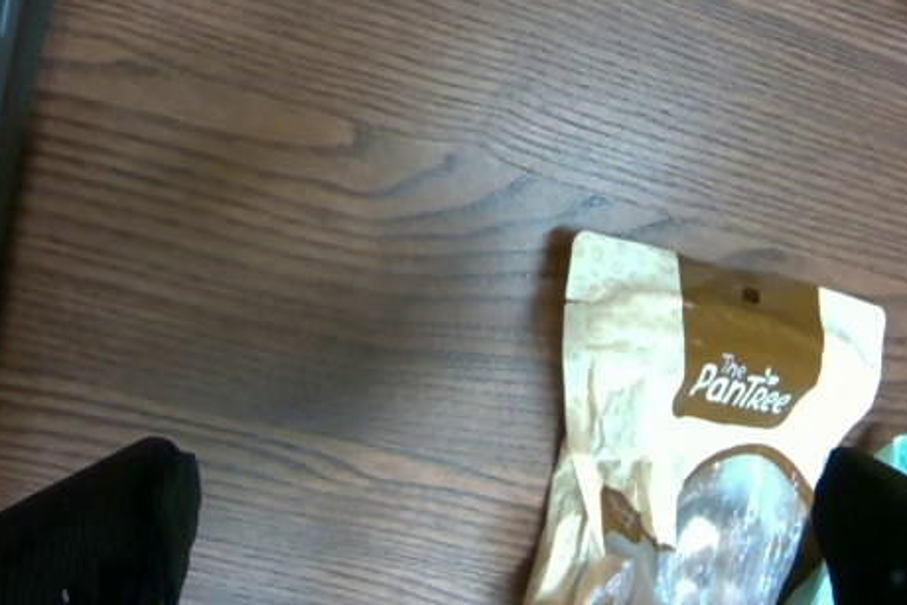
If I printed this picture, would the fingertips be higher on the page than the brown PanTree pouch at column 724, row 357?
no
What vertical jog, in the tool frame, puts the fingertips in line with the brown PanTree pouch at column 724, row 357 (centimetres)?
6.7 cm down
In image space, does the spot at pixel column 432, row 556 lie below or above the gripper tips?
below
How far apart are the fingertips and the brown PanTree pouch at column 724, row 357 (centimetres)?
about 16.4 cm
